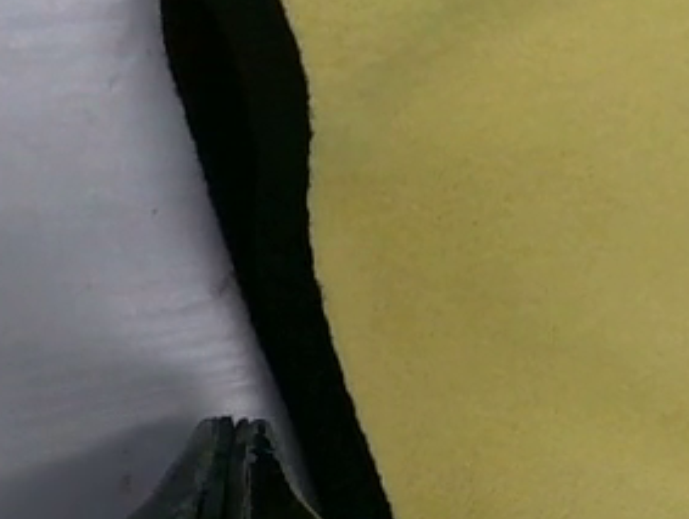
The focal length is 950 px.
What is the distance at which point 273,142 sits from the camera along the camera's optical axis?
0.502 ft

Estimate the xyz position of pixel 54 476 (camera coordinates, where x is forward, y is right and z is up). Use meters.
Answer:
(0.148, -0.046, -0.035)

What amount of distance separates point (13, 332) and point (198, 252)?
3.2 centimetres

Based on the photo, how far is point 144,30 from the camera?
0.149m

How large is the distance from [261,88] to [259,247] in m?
0.026

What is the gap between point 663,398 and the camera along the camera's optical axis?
20.1cm

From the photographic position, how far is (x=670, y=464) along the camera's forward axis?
0.677 feet

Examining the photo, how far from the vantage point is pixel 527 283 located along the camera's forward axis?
7.23 inches

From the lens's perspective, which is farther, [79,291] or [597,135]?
[597,135]

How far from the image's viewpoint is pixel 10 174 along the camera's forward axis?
0.466ft

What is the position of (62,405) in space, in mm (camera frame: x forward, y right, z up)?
(148, -45, -23)

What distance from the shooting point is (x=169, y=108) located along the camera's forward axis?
0.498ft

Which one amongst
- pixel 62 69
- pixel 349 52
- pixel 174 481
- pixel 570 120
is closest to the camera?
pixel 174 481

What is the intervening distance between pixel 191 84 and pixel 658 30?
0.098 metres

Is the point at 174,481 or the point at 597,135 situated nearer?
the point at 174,481

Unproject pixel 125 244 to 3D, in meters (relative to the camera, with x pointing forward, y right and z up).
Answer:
(0.150, -0.035, 0.002)

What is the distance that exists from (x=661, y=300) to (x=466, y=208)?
0.051 meters

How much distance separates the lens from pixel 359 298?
168 mm

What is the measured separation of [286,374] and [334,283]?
1.8cm

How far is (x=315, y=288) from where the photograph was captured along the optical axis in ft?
0.532

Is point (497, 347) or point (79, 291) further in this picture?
point (497, 347)

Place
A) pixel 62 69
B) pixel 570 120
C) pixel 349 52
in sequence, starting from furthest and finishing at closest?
pixel 570 120, pixel 349 52, pixel 62 69

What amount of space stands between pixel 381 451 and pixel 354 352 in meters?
0.019
